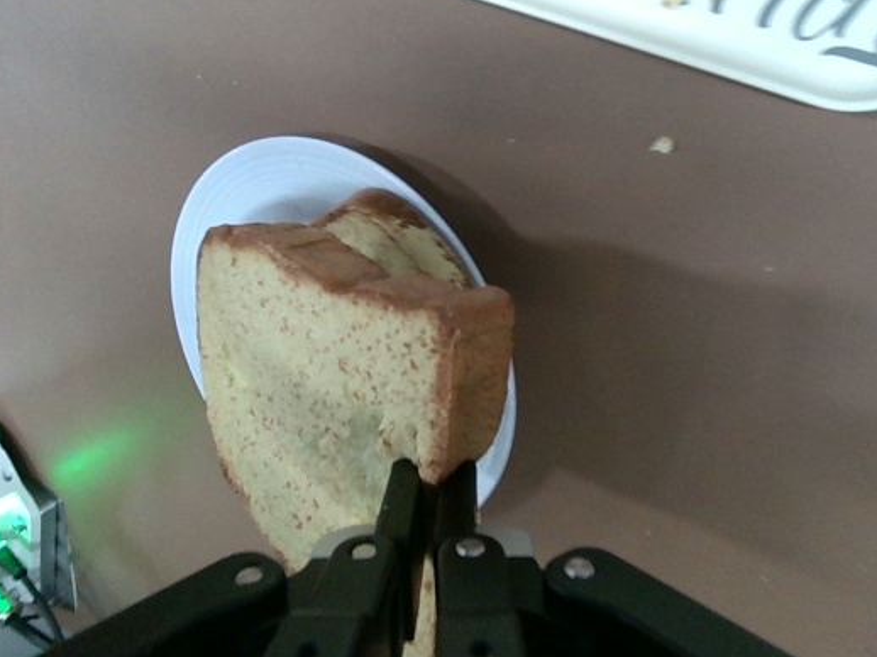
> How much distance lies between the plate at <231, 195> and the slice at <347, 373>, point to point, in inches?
7.7 inches
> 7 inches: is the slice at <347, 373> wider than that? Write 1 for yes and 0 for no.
0
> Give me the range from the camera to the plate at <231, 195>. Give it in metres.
0.333 metres
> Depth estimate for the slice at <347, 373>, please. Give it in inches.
6.8 inches
